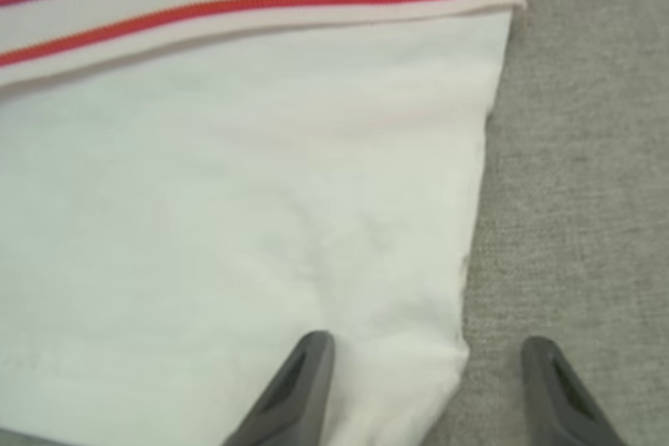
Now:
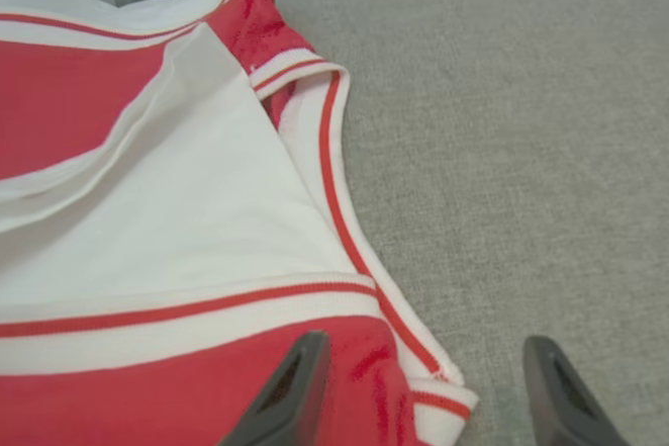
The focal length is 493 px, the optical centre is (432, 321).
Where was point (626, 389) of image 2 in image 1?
out of view
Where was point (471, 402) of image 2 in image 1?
moved
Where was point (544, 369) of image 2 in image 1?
on the gripper
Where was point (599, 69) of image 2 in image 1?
out of view
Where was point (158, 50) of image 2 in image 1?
out of view
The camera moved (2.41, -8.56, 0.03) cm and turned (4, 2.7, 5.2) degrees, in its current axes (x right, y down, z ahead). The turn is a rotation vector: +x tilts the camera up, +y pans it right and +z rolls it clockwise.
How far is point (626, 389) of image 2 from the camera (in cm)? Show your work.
Match in image 1: out of view, so can't triangulate
Depth ≈ 13.1 cm
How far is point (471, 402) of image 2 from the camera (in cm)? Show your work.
Match in image 1: it moved, so can't triangulate
Depth ≈ 12.7 cm
